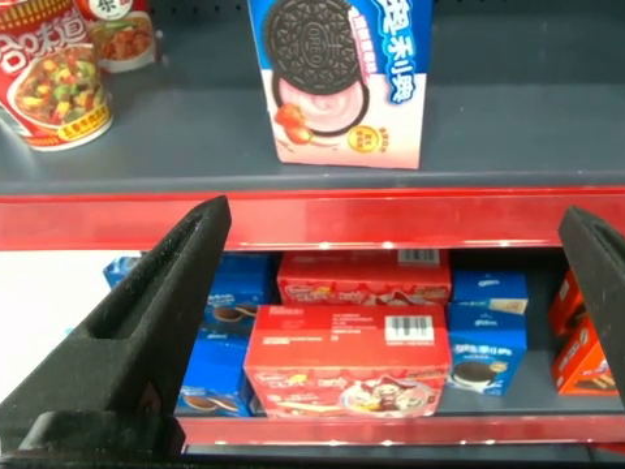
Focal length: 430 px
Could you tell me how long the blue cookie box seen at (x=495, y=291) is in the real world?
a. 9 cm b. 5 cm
a. 9 cm
